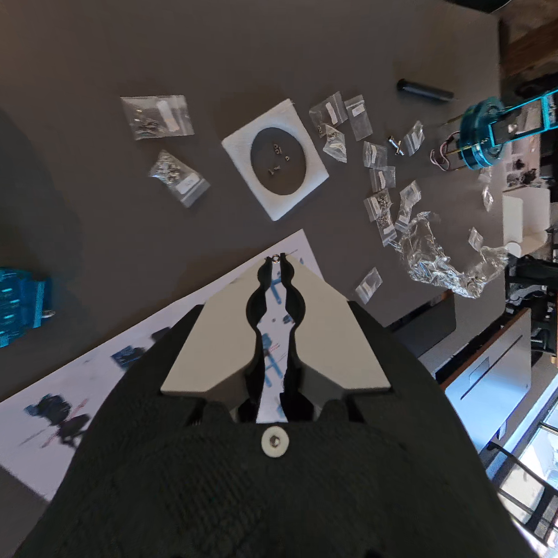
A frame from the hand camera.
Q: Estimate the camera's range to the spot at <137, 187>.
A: 25.6 cm
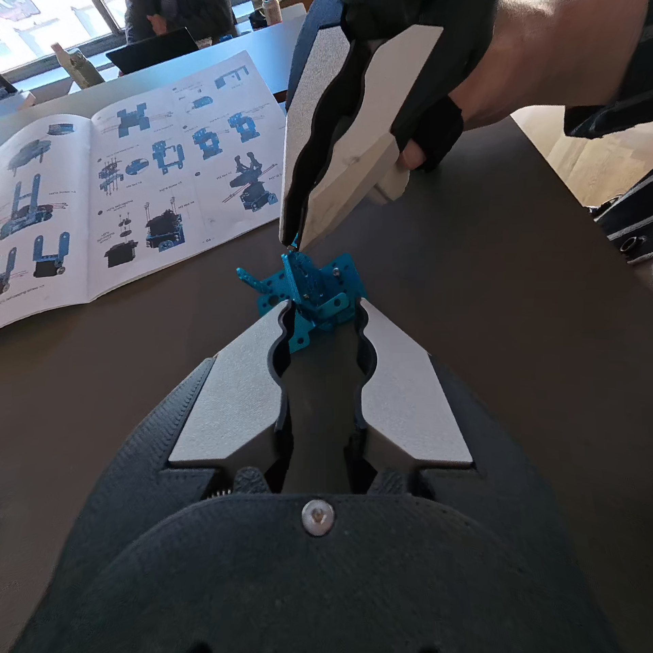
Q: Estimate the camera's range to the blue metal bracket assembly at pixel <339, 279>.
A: 16.7 cm
